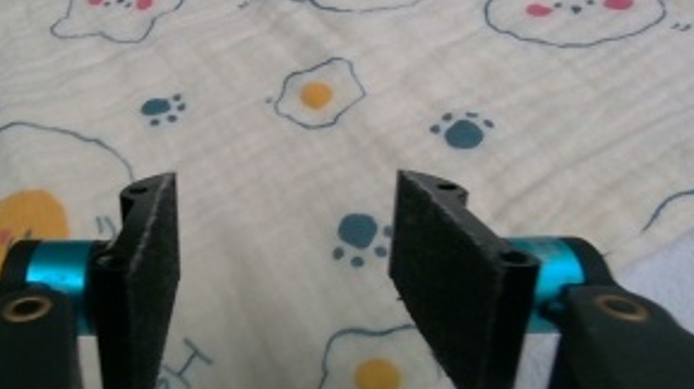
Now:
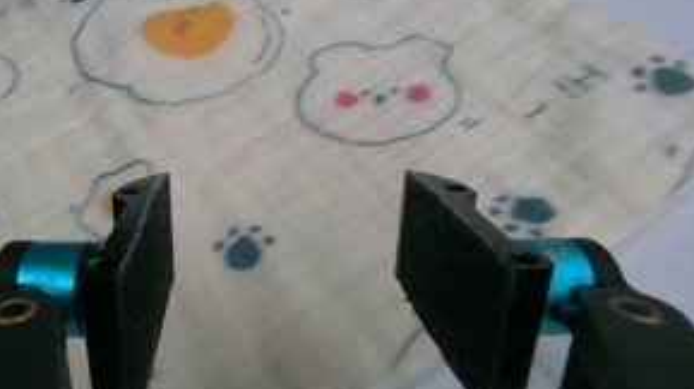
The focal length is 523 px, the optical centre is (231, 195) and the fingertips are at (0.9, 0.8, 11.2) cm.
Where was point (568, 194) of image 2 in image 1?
out of view
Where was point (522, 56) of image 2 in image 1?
out of view
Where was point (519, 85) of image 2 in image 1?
out of view
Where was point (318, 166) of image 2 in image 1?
[523, 65]
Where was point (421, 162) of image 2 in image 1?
[636, 59]
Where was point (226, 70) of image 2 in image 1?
out of view
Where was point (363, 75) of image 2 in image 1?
out of view
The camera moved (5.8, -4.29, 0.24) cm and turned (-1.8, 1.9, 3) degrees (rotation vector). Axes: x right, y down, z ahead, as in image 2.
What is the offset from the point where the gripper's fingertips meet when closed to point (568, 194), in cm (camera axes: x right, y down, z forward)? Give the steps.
In image 1: out of view, so can't triangulate
Estimated depth ≈ 14.6 cm
Right of the camera = (x − centre x) × depth / focal length = (568 − 231) × 14.6 / 523 = 9.4 cm
Down from the camera = (y − centre y) × depth / focal length = (194 − 195) × 14.6 / 523 = 0.0 cm
From the fingertips = (right, down, depth) − fingertips = (9.4, 0.0, 14.6) − (0.9, 0.8, 11.2) = (8.5, -0.8, 3.4) cm
Would the fingertips close on that exact spot? no
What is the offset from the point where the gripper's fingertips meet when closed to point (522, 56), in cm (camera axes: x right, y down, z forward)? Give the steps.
In image 1: out of view, so can't triangulate
Estimated depth ≈ 17.5 cm
Right of the camera = (x − centre x) × depth / focal length = (522 − 231) × 17.5 / 523 = 9.7 cm
Down from the camera = (y − centre y) × depth / focal length = (56 − 195) × 17.5 / 523 = -4.7 cm
From the fingertips = (right, down, depth) − fingertips = (9.7, -4.7, 17.5) − (0.9, 0.8, 11.2) = (8.8, -5.5, 6.3) cm
Would the fingertips close on that exact spot? no
